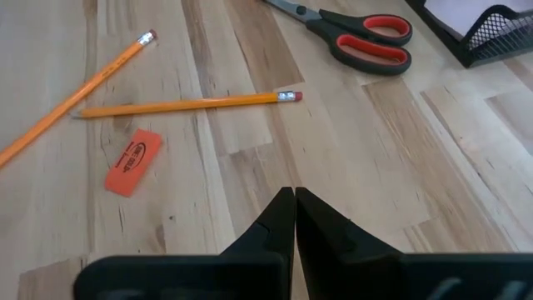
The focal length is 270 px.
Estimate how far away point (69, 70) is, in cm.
24.1
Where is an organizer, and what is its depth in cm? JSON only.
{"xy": [496, 40], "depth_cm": 22.1}
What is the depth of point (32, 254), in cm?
16.8
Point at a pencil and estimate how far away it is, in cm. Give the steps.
Location: (286, 96)
Endpoints: (71, 114), (301, 95)
Apparent size = √((301 − 71)² + (114 − 95)²) = 231 px
Physical size ≈ 18.7 cm
Depth = focal length × physical size ÷ apparent size = 270 × 18.7 ÷ 231 = 21.9 cm
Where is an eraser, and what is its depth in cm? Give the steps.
Location: (127, 172)
Endpoints: (114, 192), (151, 132)
Apparent size = √((151 − 114)² + (192 − 132)²) = 70 px
Physical size ≈ 4.9 cm
Depth = focal length × physical size ÷ apparent size = 270 × 4.9 ÷ 70 = 18.9 cm
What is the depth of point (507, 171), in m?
0.191
